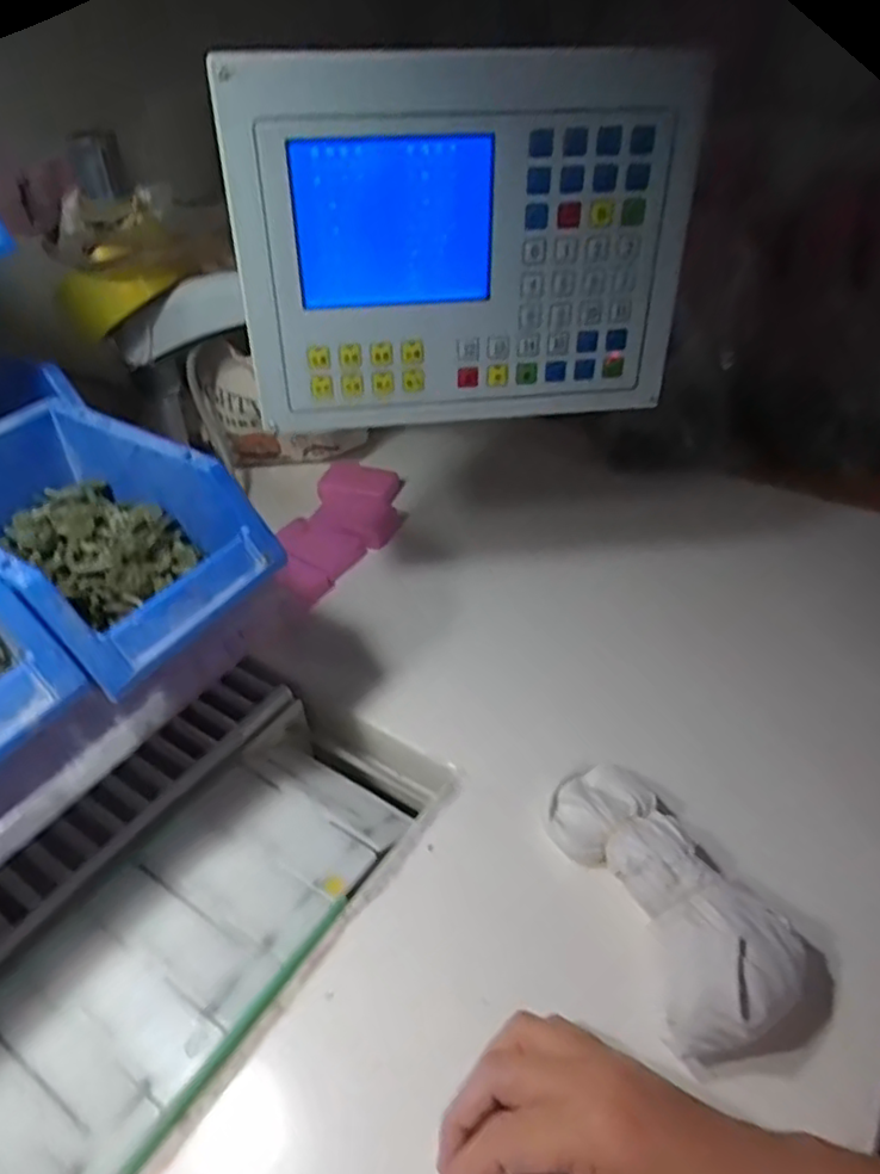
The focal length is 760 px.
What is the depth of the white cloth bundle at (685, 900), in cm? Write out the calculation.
Edges: (597, 764), (754, 1044)
Physical size ~ 16.8 cm
Apparent size = sqrt((754 - 597)**2 + (1044 - 764)**2) = 321 px
Depth = focal length * physical size / apparent size = 760 * 16.8 / 321 = 39.8 cm
